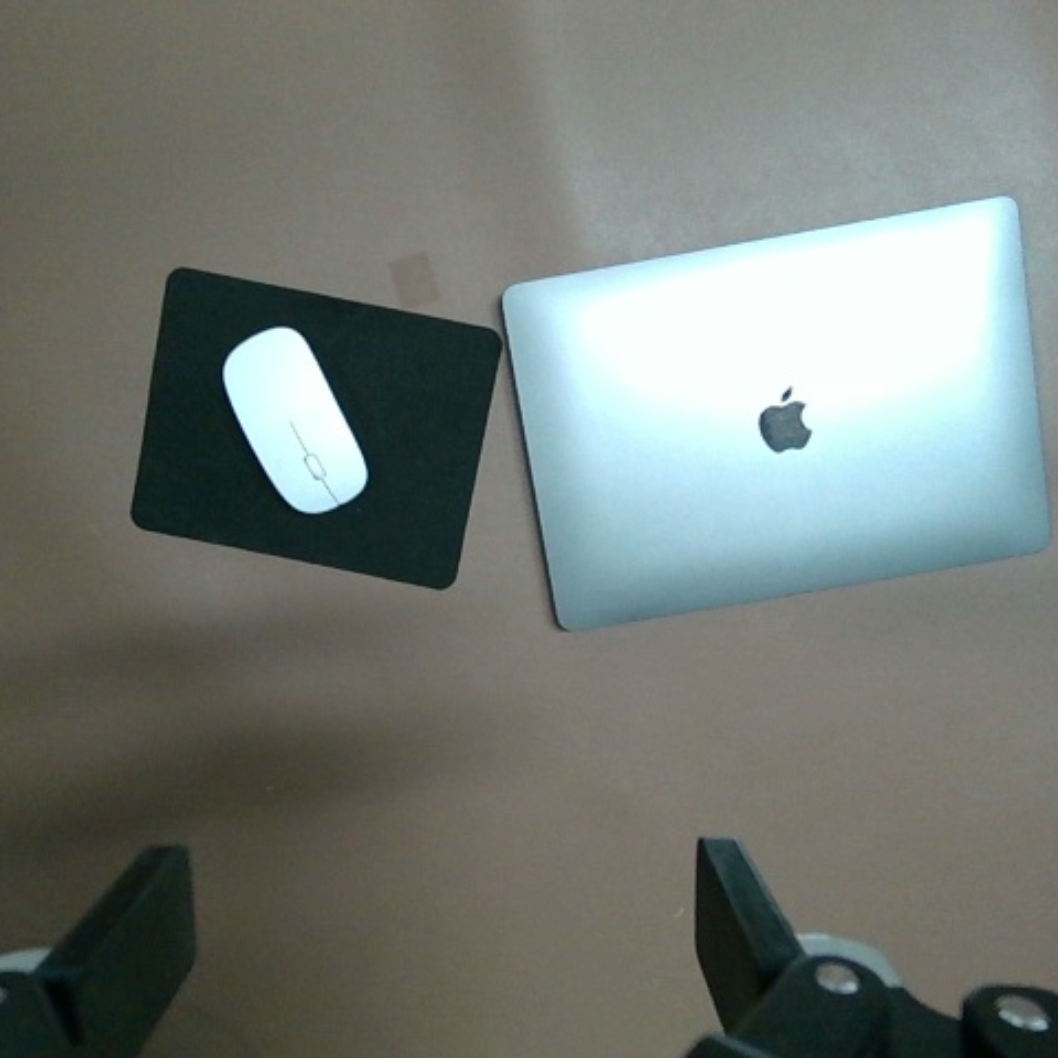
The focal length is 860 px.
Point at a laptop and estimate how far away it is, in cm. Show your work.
Position in the image: (792, 413)
Endpoints: (530, 459), (1032, 372)
Size in pixels = √((1032 - 530)² + (459 - 372)²) = 509 px
Physical size ≈ 30.2 cm
Depth = focal length · physical size / size in pixels = 860 · 30.2 / 509 = 51.0 cm
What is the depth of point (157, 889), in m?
0.135
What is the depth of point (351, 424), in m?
0.521
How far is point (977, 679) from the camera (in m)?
0.531
